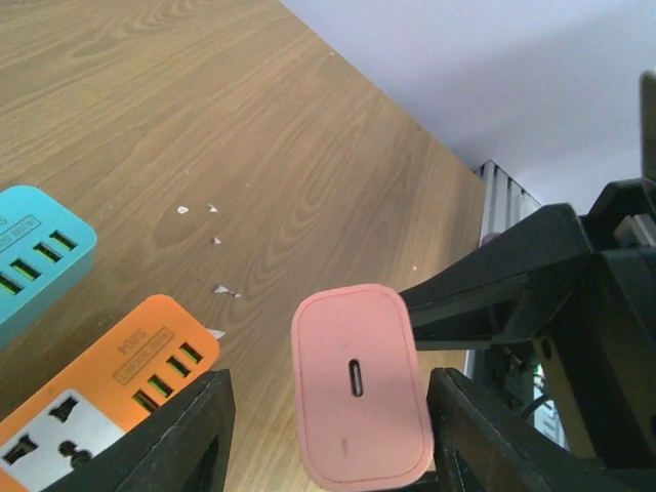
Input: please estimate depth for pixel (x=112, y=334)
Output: 19.1 centimeters
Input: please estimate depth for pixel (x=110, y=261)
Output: 23.8 centimeters
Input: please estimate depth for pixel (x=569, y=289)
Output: 12.2 centimeters
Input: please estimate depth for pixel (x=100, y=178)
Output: 25.9 centimeters
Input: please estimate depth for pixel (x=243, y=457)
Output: 22.6 centimeters
